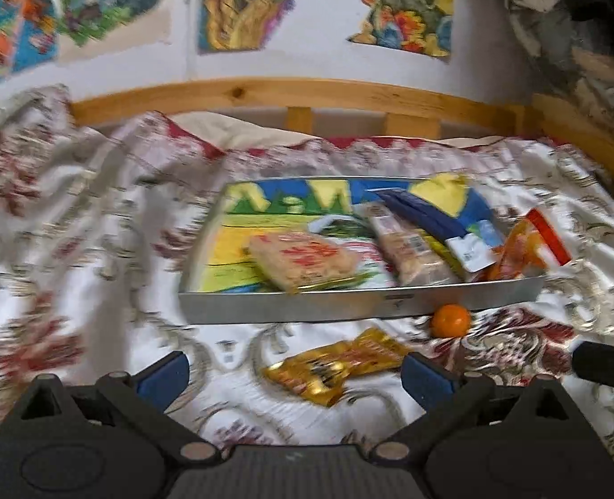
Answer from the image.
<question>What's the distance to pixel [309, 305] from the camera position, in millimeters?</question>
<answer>In camera coordinates, pixel [309, 305] has a depth of 266 millimeters.</answer>
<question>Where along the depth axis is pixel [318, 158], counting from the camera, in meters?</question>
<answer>Pixel [318, 158] sits 0.499 meters from the camera.</answer>
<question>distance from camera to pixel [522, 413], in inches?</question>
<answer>The range from the camera to pixel [522, 413] is 2.4 inches.</answer>
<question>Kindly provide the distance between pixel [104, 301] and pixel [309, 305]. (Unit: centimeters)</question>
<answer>Going straight from pixel [104, 301] to pixel [309, 305] covers 17.0 centimeters.</answer>
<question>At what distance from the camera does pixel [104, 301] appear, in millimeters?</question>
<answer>Seen from the camera, pixel [104, 301] lies at a depth of 231 millimeters.</answer>
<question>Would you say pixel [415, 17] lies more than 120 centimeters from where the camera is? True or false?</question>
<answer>False.</answer>
